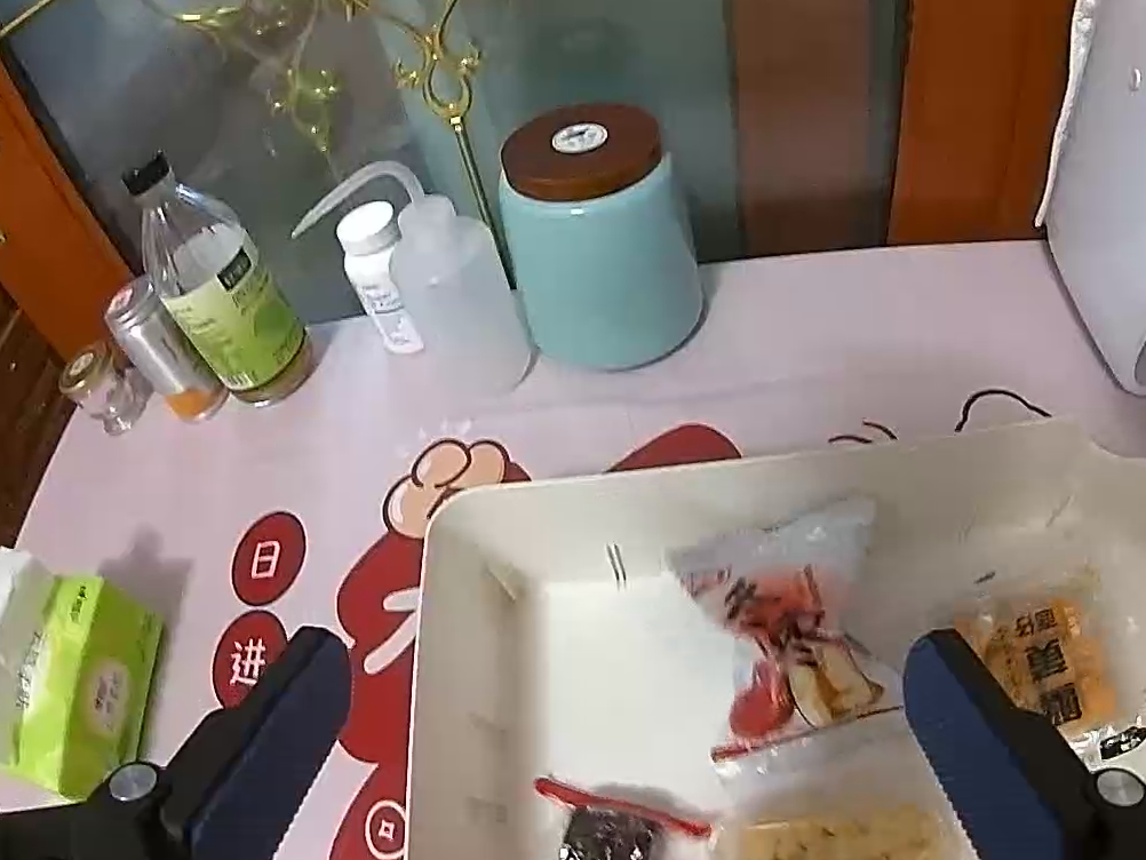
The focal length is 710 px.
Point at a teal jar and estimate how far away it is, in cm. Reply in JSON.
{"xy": [589, 196], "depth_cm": 33.8}
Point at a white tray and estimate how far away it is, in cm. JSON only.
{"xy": [564, 655], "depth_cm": 32.9}
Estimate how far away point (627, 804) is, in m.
0.276
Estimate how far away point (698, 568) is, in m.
0.304
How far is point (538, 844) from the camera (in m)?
0.273
